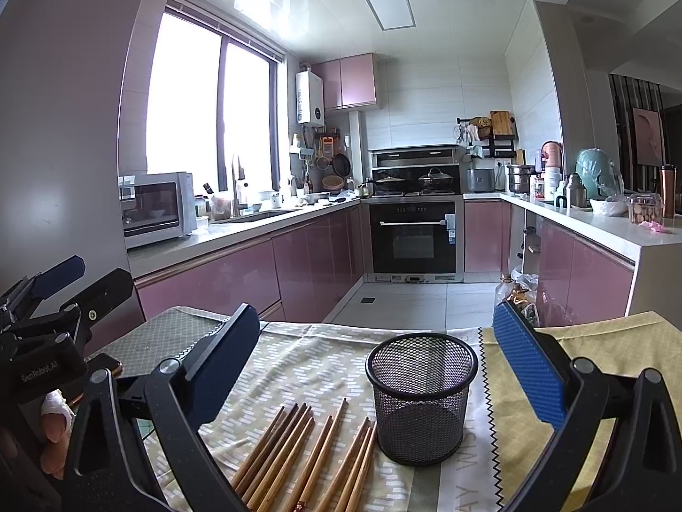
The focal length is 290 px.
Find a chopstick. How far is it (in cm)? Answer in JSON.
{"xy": [259, 447], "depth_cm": 20.3}
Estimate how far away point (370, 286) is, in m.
2.61
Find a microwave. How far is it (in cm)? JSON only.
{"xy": [157, 205], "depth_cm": 83.4}
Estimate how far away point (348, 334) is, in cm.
42.2
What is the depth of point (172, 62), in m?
1.24
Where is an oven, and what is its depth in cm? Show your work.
Pixel: (415, 241)
Opposite edges: (364, 239), (463, 239)
Span in pixels = 463 - 364 = 99 px
Physical span: about 88.8 cm
Distance = focal length * physical span / span in pixels = 290 * 88.8 / 99 = 260.1 cm
